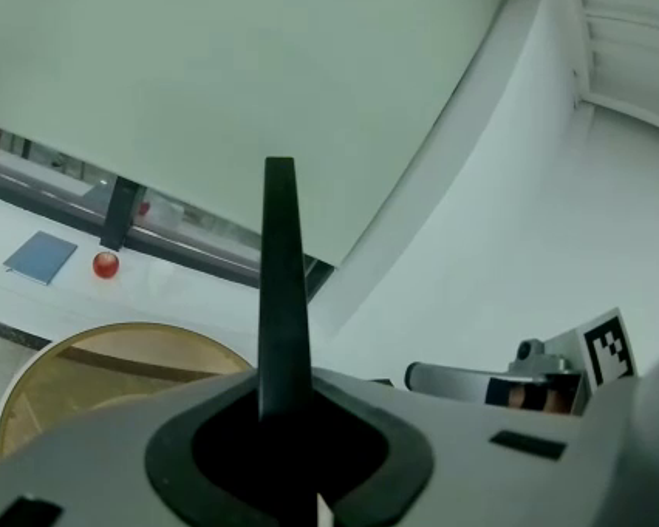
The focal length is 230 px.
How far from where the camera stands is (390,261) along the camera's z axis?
3.034 ft

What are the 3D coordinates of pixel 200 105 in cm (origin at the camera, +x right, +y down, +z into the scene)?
(-33.0, -43.0, 48.8)

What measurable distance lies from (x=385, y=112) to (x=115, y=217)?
3.296 ft

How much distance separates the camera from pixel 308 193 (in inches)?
31.34

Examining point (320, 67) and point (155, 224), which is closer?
point (320, 67)

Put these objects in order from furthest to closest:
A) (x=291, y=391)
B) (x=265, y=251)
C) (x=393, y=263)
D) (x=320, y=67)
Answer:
1. (x=393, y=263)
2. (x=320, y=67)
3. (x=265, y=251)
4. (x=291, y=391)

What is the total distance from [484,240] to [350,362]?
0.94 m

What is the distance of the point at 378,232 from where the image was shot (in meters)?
1.00

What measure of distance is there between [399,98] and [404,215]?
449 mm

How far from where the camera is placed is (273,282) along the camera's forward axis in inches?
3.65

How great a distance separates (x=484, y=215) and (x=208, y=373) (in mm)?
1276

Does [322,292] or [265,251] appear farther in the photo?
[322,292]

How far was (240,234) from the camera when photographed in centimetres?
121.2

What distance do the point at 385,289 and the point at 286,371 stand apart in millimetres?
930

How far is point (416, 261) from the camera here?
3.161 ft

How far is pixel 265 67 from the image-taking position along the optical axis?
0.51 m

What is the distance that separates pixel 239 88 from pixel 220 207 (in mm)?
361

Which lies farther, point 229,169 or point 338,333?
point 338,333

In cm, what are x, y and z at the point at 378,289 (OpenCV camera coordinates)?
(19.6, 10.5, 94.9)

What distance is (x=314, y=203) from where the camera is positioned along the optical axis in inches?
32.61

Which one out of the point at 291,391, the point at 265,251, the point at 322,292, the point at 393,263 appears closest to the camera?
the point at 291,391

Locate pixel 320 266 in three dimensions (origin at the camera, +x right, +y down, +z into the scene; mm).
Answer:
(-42, 16, 1175)

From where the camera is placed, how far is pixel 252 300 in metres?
0.94
